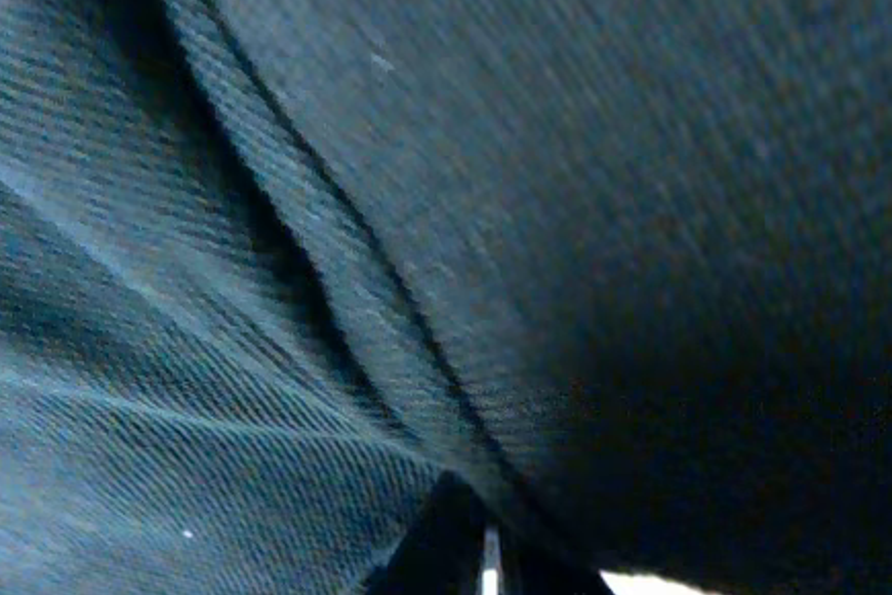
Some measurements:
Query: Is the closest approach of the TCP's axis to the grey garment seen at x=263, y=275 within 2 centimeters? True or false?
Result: False.
